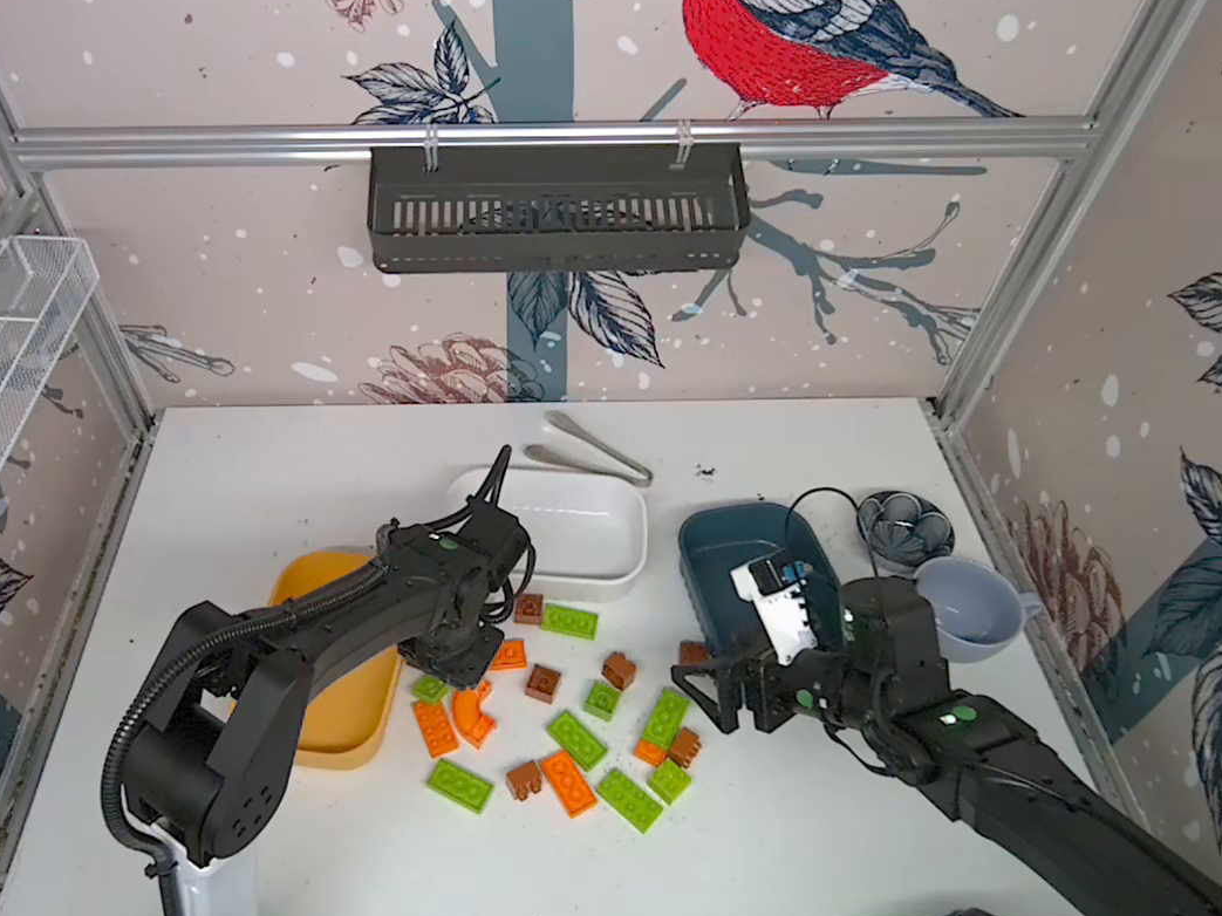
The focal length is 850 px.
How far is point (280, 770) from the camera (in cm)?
52.3
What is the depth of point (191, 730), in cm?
51.3
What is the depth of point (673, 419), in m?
1.226
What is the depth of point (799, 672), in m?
0.726
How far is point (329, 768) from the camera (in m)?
0.895
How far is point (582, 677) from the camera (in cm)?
97.0
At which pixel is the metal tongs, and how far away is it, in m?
(581, 448), 1.214 m
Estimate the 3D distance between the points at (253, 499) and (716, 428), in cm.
66.2
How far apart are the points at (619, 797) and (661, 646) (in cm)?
19.1
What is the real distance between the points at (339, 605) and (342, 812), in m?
0.390
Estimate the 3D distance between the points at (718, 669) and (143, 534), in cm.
76.5
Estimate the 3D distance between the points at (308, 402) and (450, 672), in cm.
59.4
